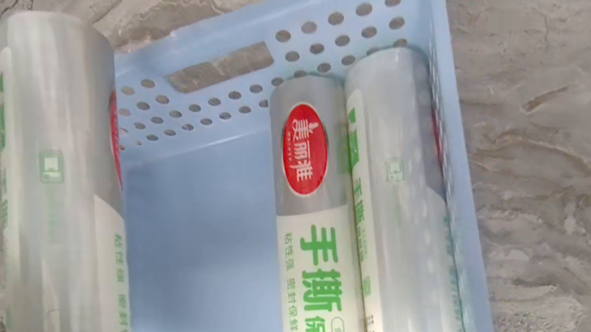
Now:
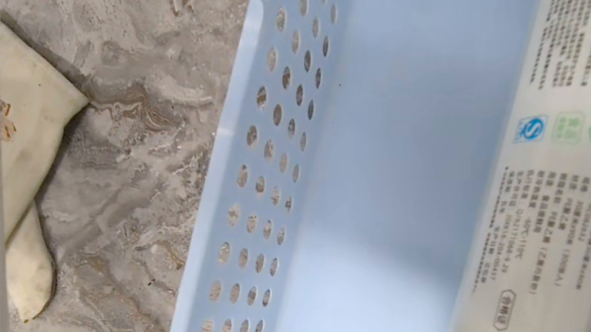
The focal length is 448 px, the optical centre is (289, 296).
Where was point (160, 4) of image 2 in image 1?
[4, 264]
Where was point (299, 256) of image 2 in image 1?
out of view
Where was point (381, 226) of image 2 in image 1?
out of view
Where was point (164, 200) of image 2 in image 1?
out of view
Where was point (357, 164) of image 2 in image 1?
out of view
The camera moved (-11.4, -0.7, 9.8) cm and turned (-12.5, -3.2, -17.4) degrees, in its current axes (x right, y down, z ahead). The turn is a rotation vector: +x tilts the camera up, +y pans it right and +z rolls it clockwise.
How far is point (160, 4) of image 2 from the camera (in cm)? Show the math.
In image 1: (4, 264)
Lens distortion: small, but non-square pixels can throw off triangulation
Depth ≈ 28.0 cm
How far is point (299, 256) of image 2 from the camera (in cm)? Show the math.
In image 1: out of view, so can't triangulate
Depth ≈ 23.9 cm
